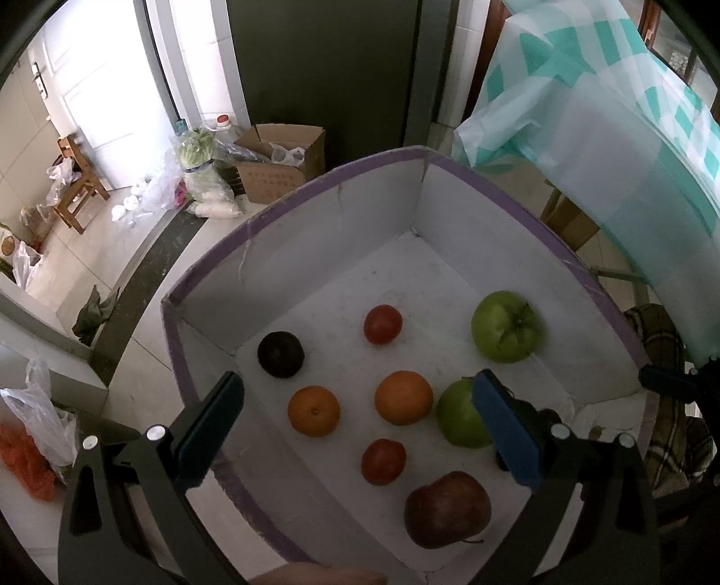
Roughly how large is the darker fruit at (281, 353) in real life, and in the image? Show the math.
True size ≈ 4.2 cm
Opposite edges: (281, 331), (281, 378)
Size in pixels = 378 - 331 = 47 px
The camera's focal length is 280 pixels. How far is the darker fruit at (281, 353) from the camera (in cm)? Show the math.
Depth = focal length × true size / size in pixels = 280 × 4.2 / 47 = 25.0 cm
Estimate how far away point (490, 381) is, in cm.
8.7
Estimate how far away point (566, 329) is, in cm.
20.5
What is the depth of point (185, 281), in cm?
15.4
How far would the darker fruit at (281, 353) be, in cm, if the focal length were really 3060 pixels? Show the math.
Depth = focal length × true size / size in pixels = 3060 × 4.2 / 47 = 273.4 cm
